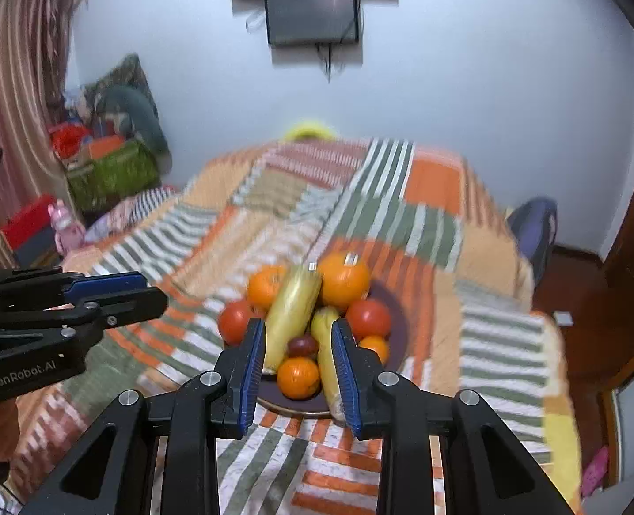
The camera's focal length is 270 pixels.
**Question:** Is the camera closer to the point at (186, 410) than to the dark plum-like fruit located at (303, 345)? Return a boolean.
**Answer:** true

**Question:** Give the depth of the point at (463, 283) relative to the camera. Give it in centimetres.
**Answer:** 36.6

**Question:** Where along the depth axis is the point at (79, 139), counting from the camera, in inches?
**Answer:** 39.5

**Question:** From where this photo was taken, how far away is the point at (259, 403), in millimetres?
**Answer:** 220

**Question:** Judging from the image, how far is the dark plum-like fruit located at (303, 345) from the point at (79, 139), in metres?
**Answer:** 1.718

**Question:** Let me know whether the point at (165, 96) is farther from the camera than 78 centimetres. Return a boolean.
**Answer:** true

